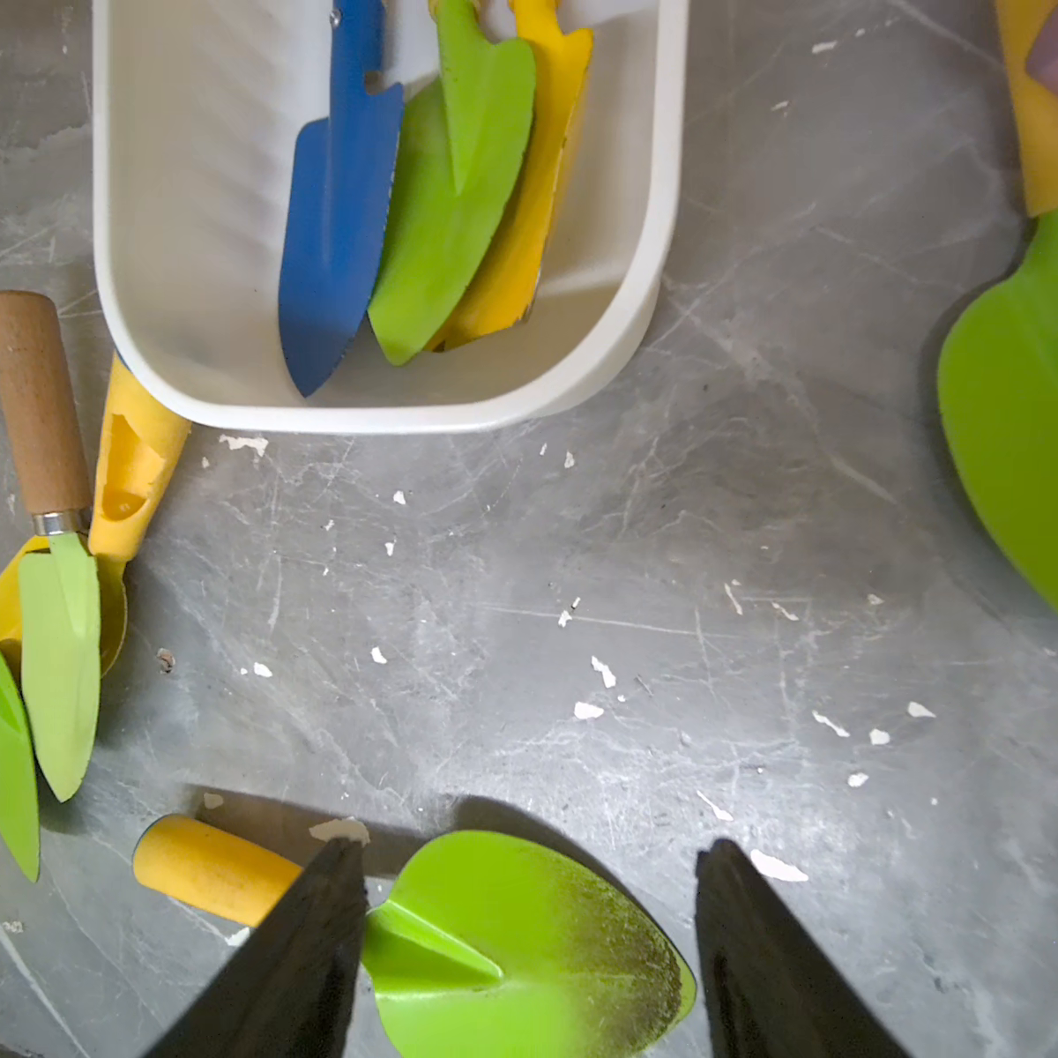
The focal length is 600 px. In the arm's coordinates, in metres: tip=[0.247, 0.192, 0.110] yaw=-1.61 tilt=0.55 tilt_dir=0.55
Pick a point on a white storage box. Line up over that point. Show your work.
White storage box: at (211, 75)
Spot straight below the gripper: (617, 691)
Offset right in the picture ≈ -0.128 m
Offset up in the picture ≈ 0.188 m
Picture right, in the arm's axes = (cos(yaw), sin(yaw)) = (cos(-1.61), sin(-1.61)) = (-0.039, -0.999)
Picture up, in the arm's axes = (-sin(yaw), cos(yaw)) = (0.999, -0.039)
Move = offset right × picture right + offset up × picture up = -0.128 × (-0.039, -0.999) + 0.188 × (0.999, -0.039) = (0.193, 0.121) m
New position = tip + move = (0.247, 0.192) + (0.193, 0.121) = (0.440, 0.313) m
Distance to move = √(0.193² + 0.121²) = 0.228 m
Lined up already (within 0.02 m)? 0.228 ≥ 0.02, so no
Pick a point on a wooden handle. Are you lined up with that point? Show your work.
Wooden handle: at (22, 321)
Spot straight below the gripper: (617, 691)
Offset right in the picture ≈ -0.221 m
Offset up in the picture ≈ 0.122 m
Picture right, in the arm's axes = (cos(yaw), sin(yaw)) = (cos(-1.61), sin(-1.61)) = (-0.039, -0.999)
Picture up, in the arm's axes = (-sin(yaw), cos(yaw)) = (0.999, -0.039)
Move = offset right × picture right + offset up × picture up = -0.221 × (-0.039, -0.999) + 0.122 × (0.999, -0.039) = (0.130, 0.216) m
New position = tip + move = (0.247, 0.192) + (0.130, 0.216) = (0.377, 0.408) m
Distance to move = √(0.130² + 0.216²) = 0.252 m
Lined up (within 0.02 m)? 0.252 ≥ 0.02, so no
